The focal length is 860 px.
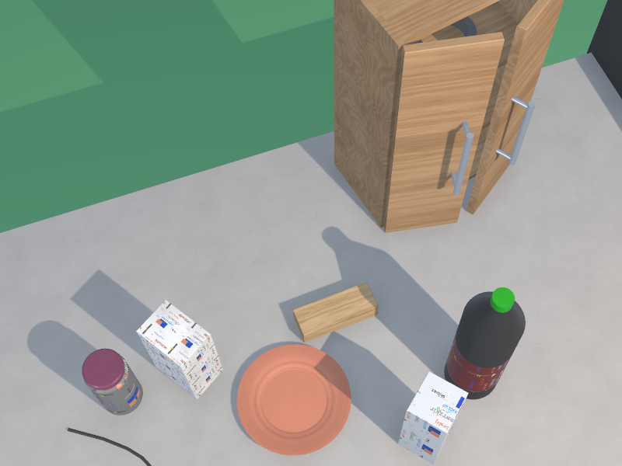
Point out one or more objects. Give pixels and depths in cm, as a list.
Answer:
- block (335, 311): 142.9 cm
- box (180, 349): 126.8 cm
- plate (294, 399): 139.2 cm
- jar (112, 381): 127.1 cm

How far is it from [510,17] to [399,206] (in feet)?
1.164

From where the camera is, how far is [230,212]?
61.61 inches

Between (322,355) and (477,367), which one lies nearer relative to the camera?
(477,367)

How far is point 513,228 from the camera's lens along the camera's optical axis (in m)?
1.534

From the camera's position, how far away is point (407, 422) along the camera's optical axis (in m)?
1.240

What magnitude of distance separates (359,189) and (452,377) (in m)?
0.386

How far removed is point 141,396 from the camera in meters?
1.390

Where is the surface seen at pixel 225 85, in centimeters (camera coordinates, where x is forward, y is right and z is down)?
(283.2, -28.1, -48.7)

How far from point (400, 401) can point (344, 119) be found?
18.70 inches

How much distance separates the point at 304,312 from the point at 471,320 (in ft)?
1.107

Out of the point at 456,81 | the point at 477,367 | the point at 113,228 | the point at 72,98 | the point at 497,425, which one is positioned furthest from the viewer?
the point at 72,98

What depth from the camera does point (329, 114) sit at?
108.92 inches

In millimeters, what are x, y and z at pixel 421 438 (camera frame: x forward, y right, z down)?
(1262, 163, 303)

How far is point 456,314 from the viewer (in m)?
1.459

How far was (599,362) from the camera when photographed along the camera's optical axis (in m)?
1.413

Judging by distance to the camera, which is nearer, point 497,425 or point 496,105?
point 496,105

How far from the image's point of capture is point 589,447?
53.06 inches
